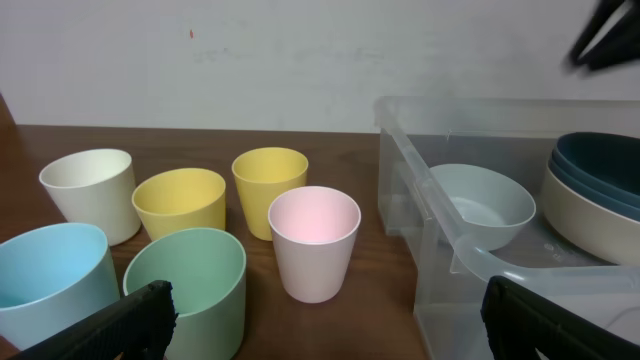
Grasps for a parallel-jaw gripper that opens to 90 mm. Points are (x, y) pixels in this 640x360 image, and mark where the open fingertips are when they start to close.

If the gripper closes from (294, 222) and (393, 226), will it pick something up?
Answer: No

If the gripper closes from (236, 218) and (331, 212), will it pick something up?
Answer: No

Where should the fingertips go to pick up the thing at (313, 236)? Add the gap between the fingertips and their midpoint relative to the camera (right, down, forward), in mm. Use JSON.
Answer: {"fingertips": [[260, 235], [366, 237]], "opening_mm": 90, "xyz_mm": [-7, 48, 277]}

